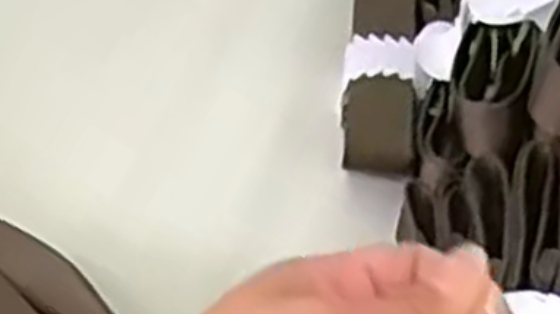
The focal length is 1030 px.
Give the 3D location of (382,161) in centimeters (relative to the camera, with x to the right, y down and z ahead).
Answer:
(5.5, 0.2, 56.1)

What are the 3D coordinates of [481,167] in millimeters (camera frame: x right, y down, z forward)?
(98, 5, 513)

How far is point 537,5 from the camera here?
1.850 ft

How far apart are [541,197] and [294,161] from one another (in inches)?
6.15

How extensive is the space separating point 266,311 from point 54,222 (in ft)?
0.948

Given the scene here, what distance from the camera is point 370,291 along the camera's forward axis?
292 mm

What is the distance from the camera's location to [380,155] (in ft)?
1.845

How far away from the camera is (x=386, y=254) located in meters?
0.305

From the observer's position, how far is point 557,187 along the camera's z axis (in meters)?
0.493

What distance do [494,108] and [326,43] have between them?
159 mm

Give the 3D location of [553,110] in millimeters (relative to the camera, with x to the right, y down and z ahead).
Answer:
(132, -23, 509)

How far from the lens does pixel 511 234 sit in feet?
1.532

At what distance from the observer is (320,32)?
0.669 meters

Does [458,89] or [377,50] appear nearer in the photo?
[458,89]

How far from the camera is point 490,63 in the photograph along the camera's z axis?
1.843 ft

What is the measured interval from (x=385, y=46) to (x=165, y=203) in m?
0.164

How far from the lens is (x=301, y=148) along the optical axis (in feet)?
1.970

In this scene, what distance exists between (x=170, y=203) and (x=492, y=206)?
0.571 feet

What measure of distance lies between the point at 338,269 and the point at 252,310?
0.040 m

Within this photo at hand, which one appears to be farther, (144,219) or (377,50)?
(377,50)
